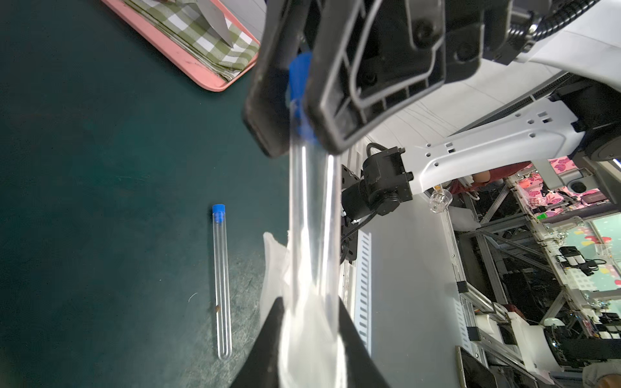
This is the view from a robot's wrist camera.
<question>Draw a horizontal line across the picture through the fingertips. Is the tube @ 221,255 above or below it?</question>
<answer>Above.</answer>
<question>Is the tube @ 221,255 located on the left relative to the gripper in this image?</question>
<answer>Yes.</answer>
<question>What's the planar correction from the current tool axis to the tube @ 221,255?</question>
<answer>Left 10.7 cm / down 10.5 cm.</answer>
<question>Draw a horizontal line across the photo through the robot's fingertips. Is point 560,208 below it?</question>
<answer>No.</answer>
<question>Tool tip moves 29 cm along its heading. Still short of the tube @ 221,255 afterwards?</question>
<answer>No.</answer>
